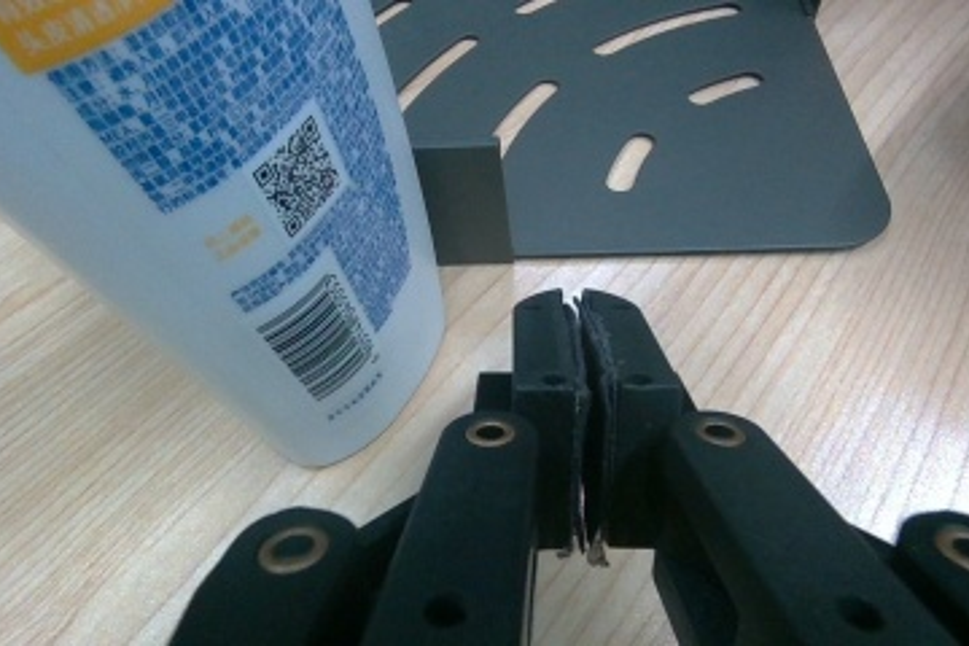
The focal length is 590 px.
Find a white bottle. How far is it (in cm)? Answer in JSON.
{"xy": [178, 130], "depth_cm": 6.3}
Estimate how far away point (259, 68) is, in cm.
6.8
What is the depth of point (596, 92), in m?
0.190
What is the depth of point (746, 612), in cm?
5.3
